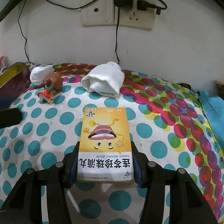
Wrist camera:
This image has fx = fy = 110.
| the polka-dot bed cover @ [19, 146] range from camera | 11.0 cm |
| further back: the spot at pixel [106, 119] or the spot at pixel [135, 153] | The spot at pixel [106, 119] |
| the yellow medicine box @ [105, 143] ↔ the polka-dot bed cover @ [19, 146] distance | 13.9 cm |
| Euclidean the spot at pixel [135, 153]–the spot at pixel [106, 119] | 4.8 cm |
